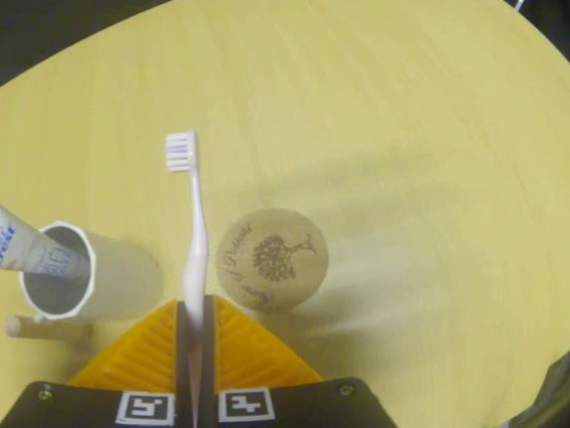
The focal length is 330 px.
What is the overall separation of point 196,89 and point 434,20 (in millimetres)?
348

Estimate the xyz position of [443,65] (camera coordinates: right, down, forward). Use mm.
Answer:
(201, -184, 322)

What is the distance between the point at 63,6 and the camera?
1.184 ft

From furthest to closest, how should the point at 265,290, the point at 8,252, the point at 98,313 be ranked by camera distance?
the point at 265,290 → the point at 98,313 → the point at 8,252

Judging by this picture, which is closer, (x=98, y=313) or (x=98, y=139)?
(x=98, y=313)

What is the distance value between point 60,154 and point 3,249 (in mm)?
277

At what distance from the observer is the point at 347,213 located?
0.937 ft

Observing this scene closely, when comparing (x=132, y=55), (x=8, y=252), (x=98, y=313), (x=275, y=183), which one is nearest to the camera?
(x=8, y=252)

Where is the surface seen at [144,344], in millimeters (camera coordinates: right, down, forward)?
(-47, 55, 103)

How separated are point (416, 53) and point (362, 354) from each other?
0.36m

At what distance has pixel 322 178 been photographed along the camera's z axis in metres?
0.30

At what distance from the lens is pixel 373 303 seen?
0.846 feet

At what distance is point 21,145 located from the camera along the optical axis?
364 mm

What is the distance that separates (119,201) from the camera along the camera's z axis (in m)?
0.31

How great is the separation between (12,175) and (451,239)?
540mm

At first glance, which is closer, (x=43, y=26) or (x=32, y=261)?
(x=32, y=261)

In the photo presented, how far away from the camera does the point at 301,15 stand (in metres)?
0.38

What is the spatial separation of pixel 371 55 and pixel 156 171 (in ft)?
0.95

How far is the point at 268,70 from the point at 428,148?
201mm

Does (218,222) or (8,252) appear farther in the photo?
(218,222)

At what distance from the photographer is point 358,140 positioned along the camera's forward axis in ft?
1.01

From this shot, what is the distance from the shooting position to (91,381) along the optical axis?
2.95 inches

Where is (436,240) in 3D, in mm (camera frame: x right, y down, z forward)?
(135, 26, 267)
